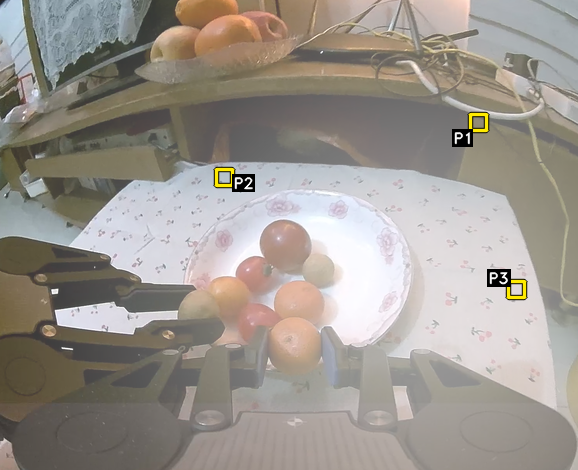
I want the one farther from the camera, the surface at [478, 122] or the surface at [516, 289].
The surface at [478, 122], I'd say.
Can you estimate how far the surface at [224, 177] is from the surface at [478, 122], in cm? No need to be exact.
Straight line: 34 cm.
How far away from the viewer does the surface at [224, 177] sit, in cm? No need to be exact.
It's about 39 cm away.
